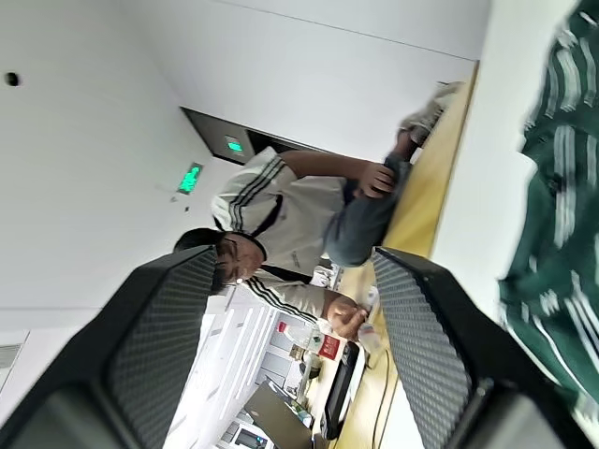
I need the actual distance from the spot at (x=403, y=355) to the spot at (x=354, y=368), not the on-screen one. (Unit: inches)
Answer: 25.2 inches or so.
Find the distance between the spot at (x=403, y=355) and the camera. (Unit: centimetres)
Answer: It's 7.9 centimetres away.
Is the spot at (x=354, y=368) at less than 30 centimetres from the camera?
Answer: No
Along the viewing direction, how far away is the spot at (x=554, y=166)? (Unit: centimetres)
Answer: Approximately 19.9 centimetres.
